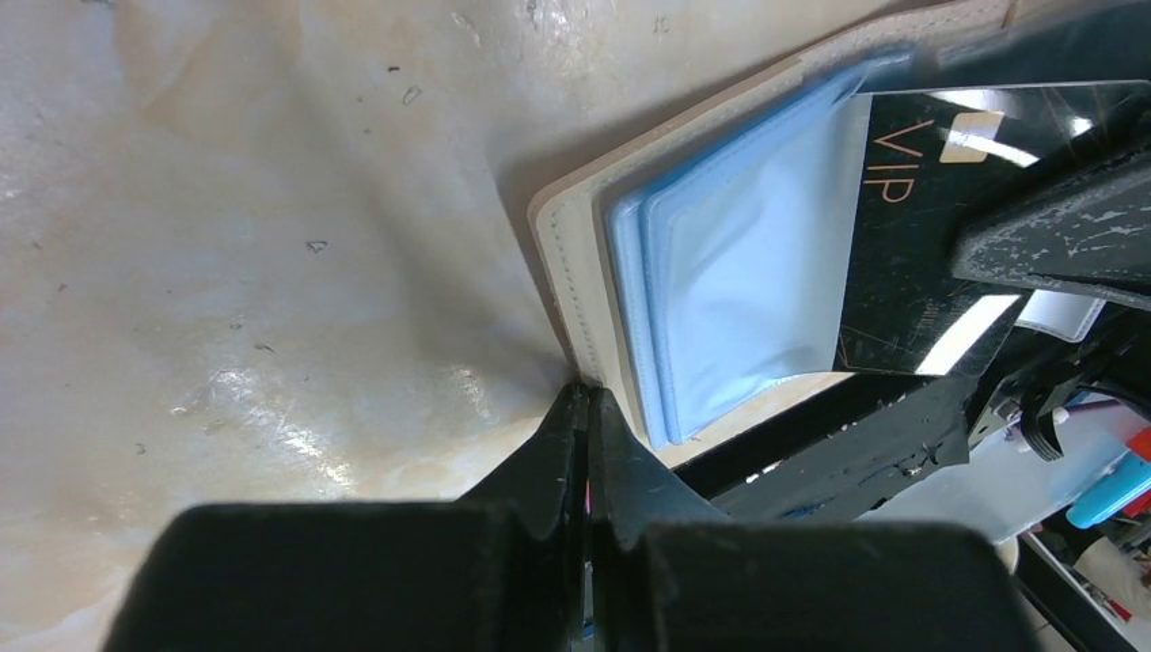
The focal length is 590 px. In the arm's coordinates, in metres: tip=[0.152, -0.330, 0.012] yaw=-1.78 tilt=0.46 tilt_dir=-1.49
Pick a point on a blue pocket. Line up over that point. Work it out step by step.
Blue pocket: at (740, 285)
Where the gripper would land: (581, 396)
Gap right in the picture ≈ 0.038 m
Gap up in the picture ≈ 0.029 m
Picture right, in the arm's axes = (cos(yaw), sin(yaw)) = (cos(-1.78), sin(-1.78)) = (-0.208, -0.978)
Picture up, in the arm's axes = (-sin(yaw), cos(yaw)) = (0.978, -0.208)
Move = gap right × picture right + gap up × picture up = 0.038 × (-0.208, -0.978) + 0.029 × (0.978, -0.208) = (0.020, -0.043) m
Target = tip + move = (0.152, -0.330) + (0.020, -0.043) = (0.172, -0.373) m
Length of the move = √(0.020² + (-0.043)²) = 0.047 m
Lined up to begin with (within 0.02 m)? 0.047 ≥ 0.02, so no
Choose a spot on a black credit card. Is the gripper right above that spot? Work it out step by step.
Black credit card: at (923, 231)
Where the gripper would land: (581, 396)
Gap right in the picture ≈ 0.076 m
Gap up in the picture ≈ 0.042 m
Picture right, in the arm's axes = (cos(yaw), sin(yaw)) = (cos(-1.78), sin(-1.78)) = (-0.208, -0.978)
Picture up, in the arm's axes = (-sin(yaw), cos(yaw)) = (0.978, -0.208)
Move = gap right × picture right + gap up × picture up = 0.076 × (-0.208, -0.978) + 0.042 × (0.978, -0.208) = (0.025, -0.083) m
Target = tip + move = (0.152, -0.330) + (0.025, -0.083) = (0.177, -0.413) m
Length of the move = √(0.025² + (-0.083)²) = 0.087 m
Lined up (within 0.02 m)? 0.087 ≥ 0.02, so no
